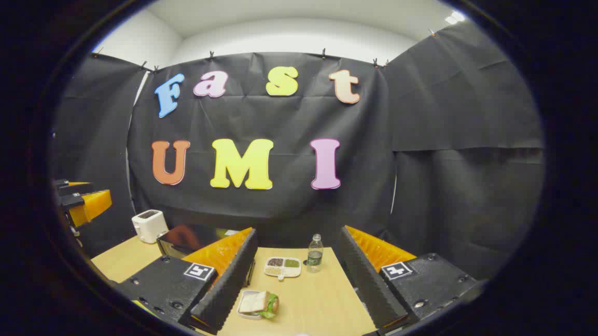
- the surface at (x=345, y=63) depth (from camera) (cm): 96
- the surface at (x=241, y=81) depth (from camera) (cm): 90
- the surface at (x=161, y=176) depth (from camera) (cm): 83
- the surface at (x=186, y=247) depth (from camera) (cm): 44
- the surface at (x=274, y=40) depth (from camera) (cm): 95
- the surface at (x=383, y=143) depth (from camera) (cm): 93
